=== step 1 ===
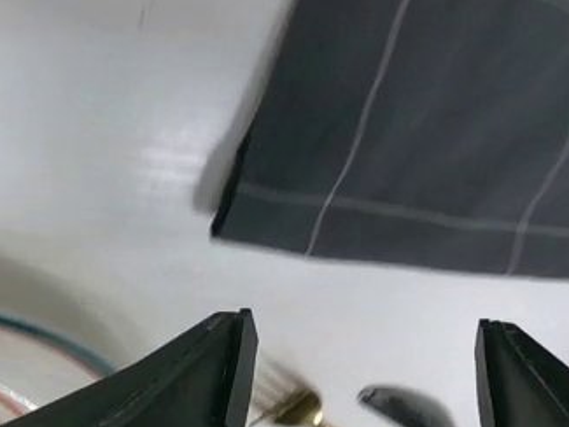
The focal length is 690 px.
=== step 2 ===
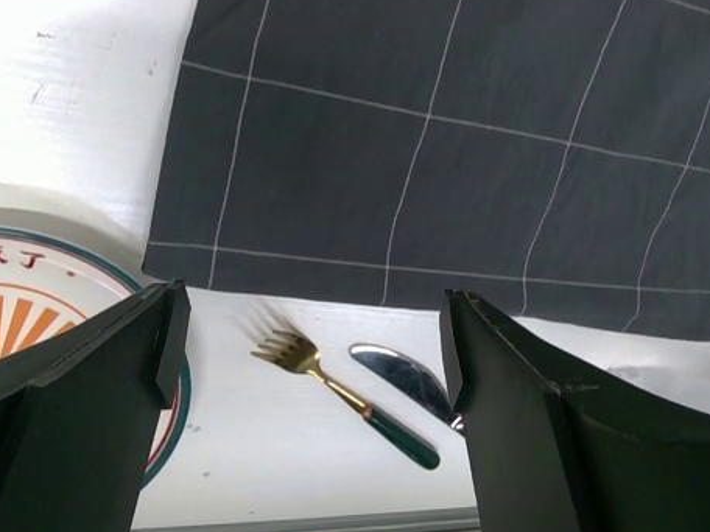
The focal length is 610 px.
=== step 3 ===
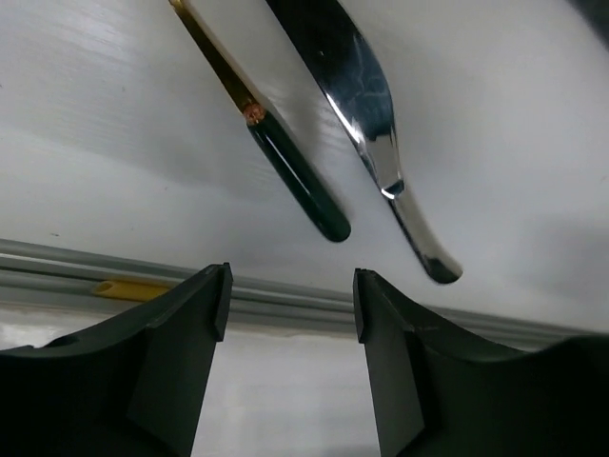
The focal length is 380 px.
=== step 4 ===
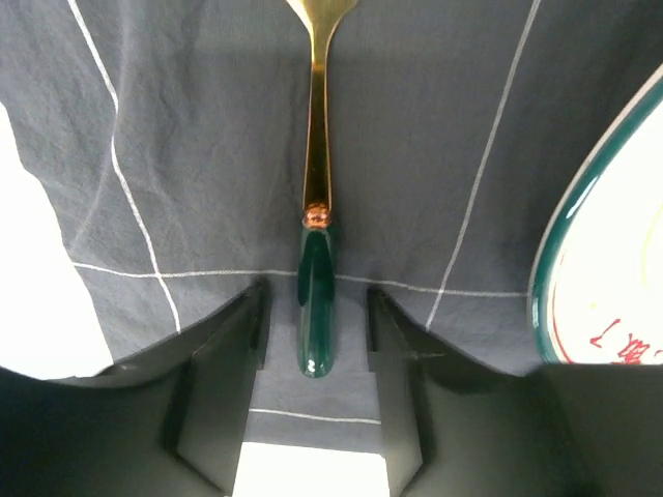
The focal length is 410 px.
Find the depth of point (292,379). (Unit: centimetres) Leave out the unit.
18.1
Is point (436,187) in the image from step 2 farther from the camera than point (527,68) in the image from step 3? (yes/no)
Yes.
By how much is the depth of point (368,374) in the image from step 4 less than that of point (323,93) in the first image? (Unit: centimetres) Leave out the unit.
4.0
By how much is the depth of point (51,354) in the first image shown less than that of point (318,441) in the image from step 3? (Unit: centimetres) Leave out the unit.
29.6
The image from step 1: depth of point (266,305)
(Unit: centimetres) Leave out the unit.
26.4
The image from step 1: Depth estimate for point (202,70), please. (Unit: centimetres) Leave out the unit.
20.3
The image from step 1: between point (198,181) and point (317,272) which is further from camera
point (317,272)
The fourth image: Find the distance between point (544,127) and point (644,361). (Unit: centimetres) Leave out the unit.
10.8
